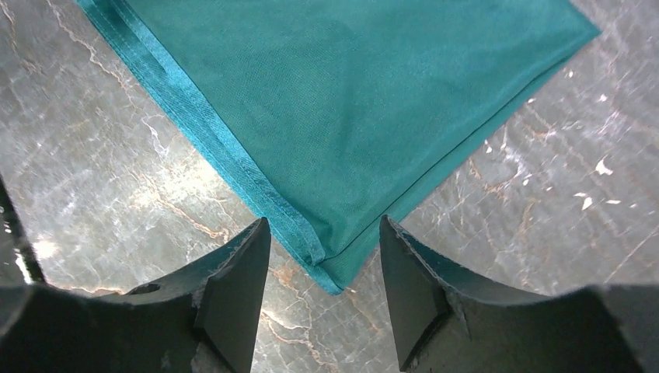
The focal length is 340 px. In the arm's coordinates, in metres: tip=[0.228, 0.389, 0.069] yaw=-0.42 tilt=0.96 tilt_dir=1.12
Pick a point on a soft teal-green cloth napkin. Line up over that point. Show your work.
Soft teal-green cloth napkin: at (335, 97)
Spot straight below the gripper: (321, 221)
Offset right in the image ≈ 0.009 m
Offset up in the image ≈ 0.078 m
Image right, in the arm's axes = (cos(yaw), sin(yaw)) = (cos(-0.42), sin(-0.42)) = (0.913, -0.408)
Image up, in the arm's axes = (-sin(yaw), cos(yaw)) = (0.408, 0.913)
Move = offset right × image right + offset up × image up = 0.009 × (0.913, -0.408) + 0.078 × (0.408, 0.913) = (0.040, 0.068) m
Target = tip + move = (0.228, 0.389) + (0.040, 0.068) = (0.268, 0.457) m
Length of the move = √(0.040² + 0.068²) = 0.079 m
Lined up already (within 0.02 m)? 0.079 ≥ 0.02, so no
